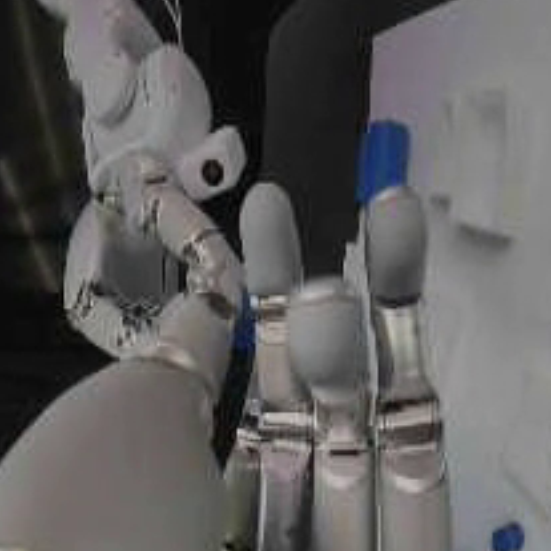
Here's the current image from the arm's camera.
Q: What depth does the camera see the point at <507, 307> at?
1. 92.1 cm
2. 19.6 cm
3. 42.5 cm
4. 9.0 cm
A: 2.
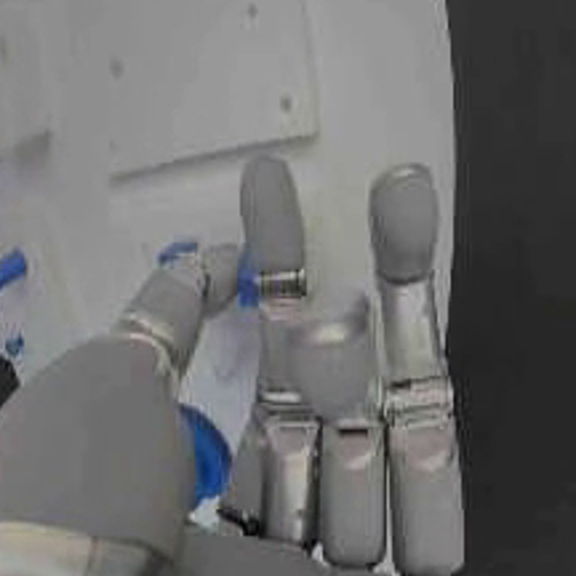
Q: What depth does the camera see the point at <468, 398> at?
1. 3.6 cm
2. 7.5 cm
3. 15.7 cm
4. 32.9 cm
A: 3.
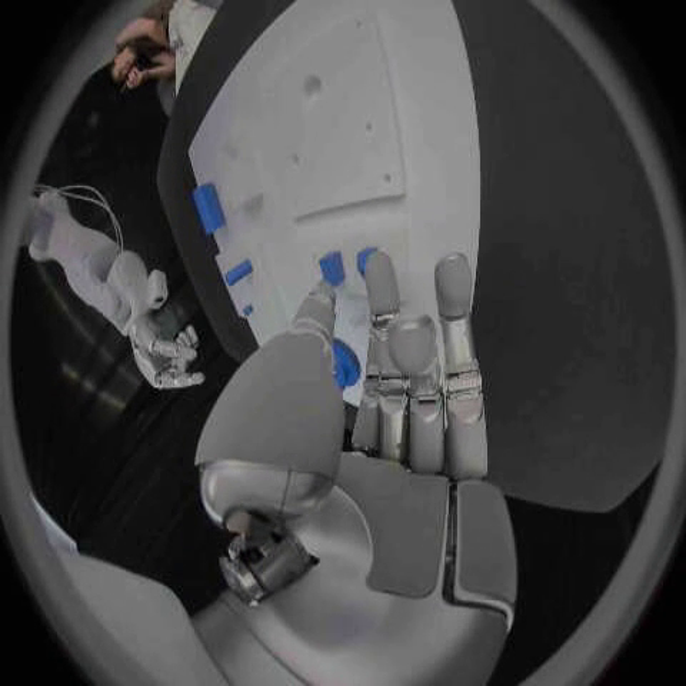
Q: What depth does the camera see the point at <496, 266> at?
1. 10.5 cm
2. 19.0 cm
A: 1.
